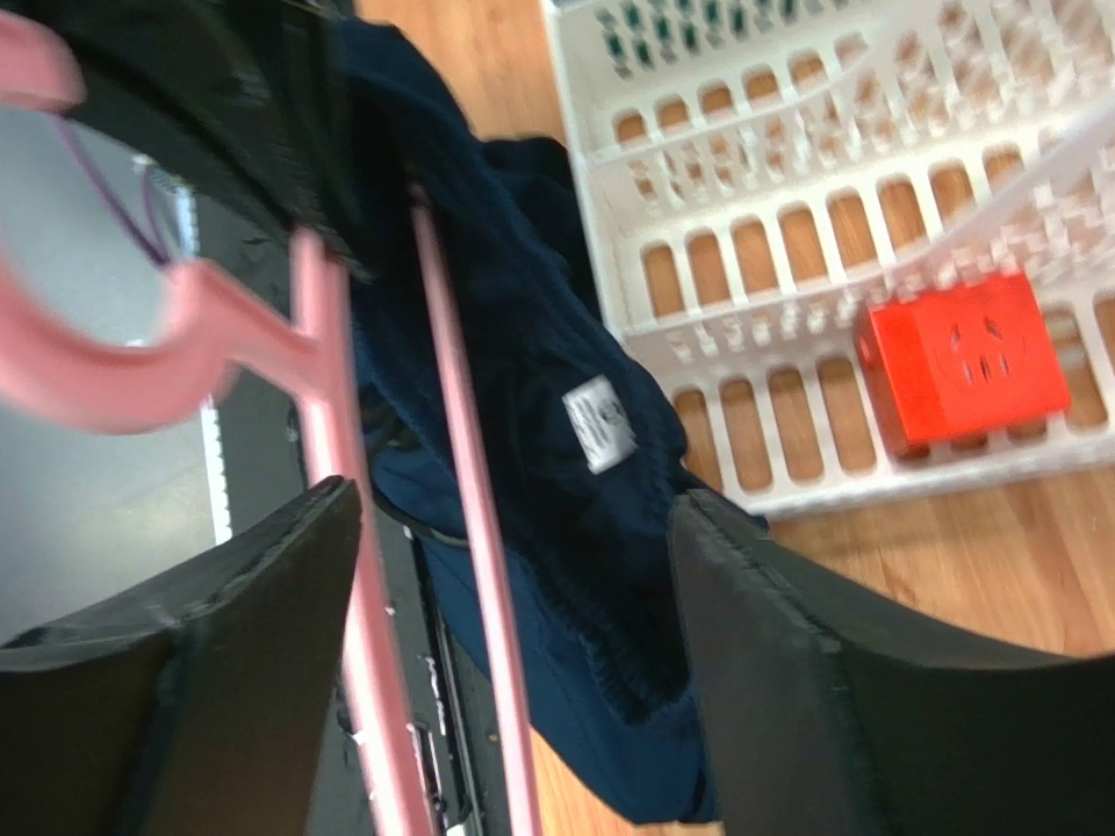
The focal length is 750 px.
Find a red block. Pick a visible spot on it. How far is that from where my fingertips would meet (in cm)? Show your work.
Where the fingertips would meet: at (513, 501), depth ≈ 14.9 cm
Red block: at (962, 369), depth ≈ 29.0 cm
Forward = object depth − fingertip depth = 29.0 − 14.9 = 14.1 cm
Right of the fingertips ≈ 17.5 cm
Down from the fingertips ≈ -3.5 cm
Straight-line distance = √(forward² + right² + down²) = √(14.1² + 17.5² + (-3.5)²) = 22.7 cm
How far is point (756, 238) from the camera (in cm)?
38.7
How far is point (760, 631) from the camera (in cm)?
9.2
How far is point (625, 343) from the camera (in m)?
0.32
